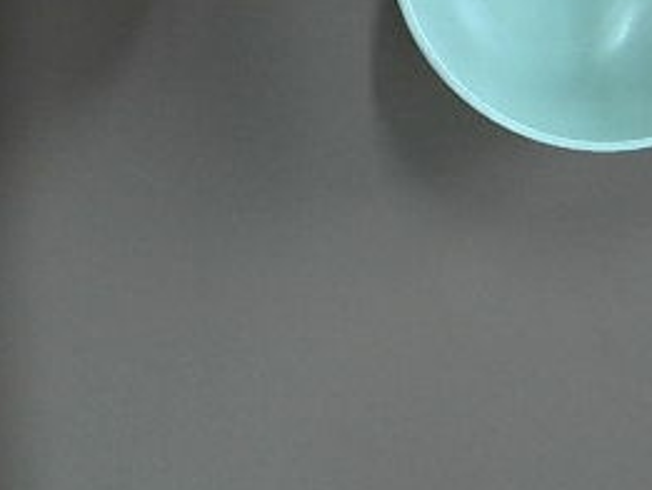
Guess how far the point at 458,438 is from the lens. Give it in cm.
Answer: 42.4 cm.
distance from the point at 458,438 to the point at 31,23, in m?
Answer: 0.211 m.
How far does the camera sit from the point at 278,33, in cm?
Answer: 40.7 cm.
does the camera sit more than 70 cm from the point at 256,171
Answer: No.
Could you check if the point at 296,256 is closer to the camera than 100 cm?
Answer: Yes.
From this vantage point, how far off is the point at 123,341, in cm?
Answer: 40.6 cm.
